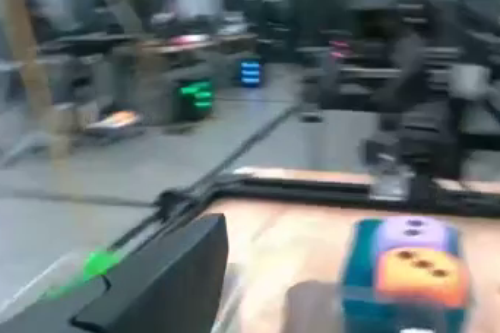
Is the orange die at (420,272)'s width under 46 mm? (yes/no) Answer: No.
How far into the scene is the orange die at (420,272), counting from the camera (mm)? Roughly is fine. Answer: 454
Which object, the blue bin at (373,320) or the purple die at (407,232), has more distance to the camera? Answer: purple die
